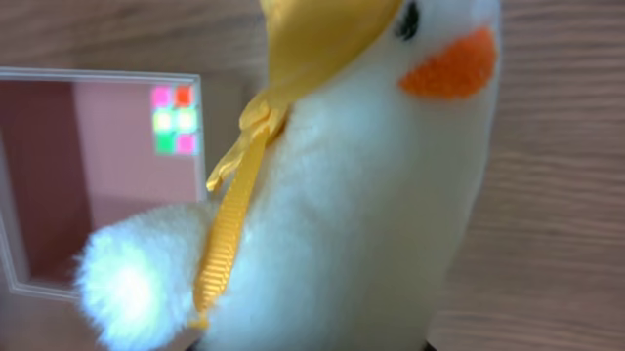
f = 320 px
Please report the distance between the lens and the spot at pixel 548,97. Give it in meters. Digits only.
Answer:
0.259
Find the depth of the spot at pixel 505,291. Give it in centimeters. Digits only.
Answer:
30.4
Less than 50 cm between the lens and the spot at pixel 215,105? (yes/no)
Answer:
Yes.
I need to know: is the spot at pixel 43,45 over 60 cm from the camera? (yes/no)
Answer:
No.
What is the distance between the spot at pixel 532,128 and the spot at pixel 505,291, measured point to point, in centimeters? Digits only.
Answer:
15.7
